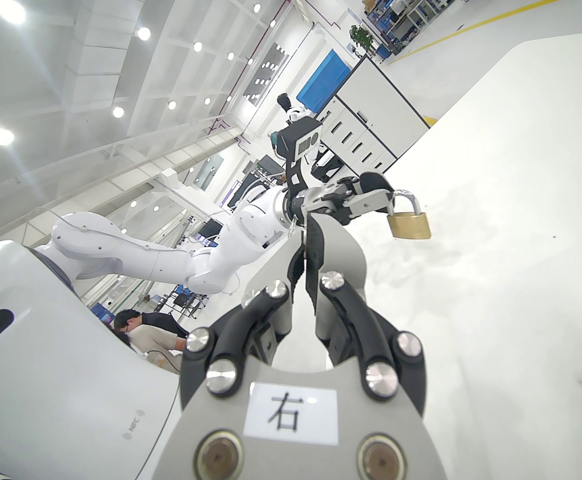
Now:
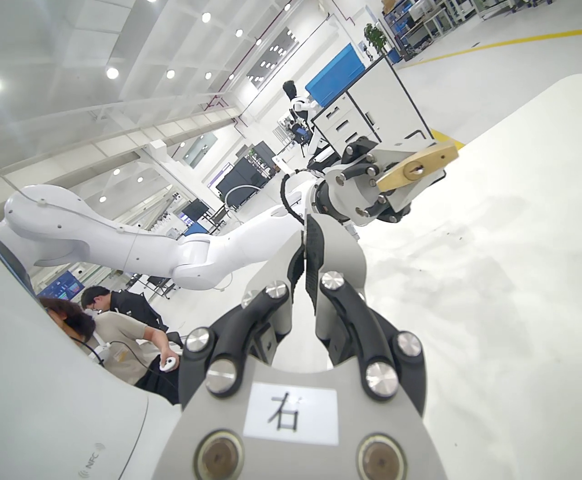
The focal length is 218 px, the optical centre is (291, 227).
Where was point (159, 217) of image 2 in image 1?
[178, 242]
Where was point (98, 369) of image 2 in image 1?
[132, 360]
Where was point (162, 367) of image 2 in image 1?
hidden
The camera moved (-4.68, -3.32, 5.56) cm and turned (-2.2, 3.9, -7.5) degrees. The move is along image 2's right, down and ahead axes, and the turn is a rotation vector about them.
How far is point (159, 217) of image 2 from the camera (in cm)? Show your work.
Same point in image 1: (178, 242)
Lens distortion: small
Corrected for the turn = (178, 242) rotated by (2.2, -3.9, 7.5) degrees = (158, 218)
Disparity in x = 158 - 159 = -1 px, too small to triangulate
Depth ≈ 643.8 cm
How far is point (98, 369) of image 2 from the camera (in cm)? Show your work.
Same point in image 1: (132, 360)
Lens distortion: too large to triangulate
Depth ≈ 31.0 cm
